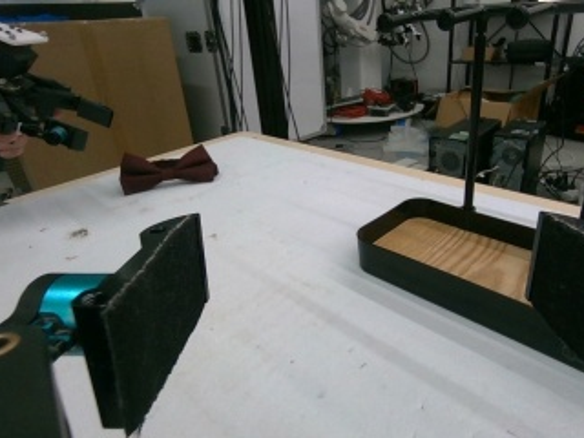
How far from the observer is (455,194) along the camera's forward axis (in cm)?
43.1

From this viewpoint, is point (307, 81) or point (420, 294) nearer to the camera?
point (420, 294)

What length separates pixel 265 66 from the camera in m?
1.44

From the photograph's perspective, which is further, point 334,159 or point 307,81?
point 307,81

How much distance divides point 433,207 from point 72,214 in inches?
16.66

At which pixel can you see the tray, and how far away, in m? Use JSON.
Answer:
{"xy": [458, 261], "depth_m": 0.305}

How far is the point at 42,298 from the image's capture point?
0.240 feet

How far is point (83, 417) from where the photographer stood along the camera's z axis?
0.769ft

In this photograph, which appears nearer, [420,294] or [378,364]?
[378,364]

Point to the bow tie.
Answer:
(166, 170)

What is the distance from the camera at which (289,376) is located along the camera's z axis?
0.24m

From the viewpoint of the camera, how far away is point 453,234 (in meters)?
0.34

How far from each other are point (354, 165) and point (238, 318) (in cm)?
32.2

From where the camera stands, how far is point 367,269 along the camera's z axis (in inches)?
12.52

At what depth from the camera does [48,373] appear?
5.3 centimetres

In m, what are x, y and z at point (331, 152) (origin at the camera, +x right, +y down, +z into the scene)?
(0.068, -0.113, 0.672)

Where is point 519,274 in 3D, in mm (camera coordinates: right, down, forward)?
(169, 41, 280)

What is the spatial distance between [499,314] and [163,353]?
0.744 ft

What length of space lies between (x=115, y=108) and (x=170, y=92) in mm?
267
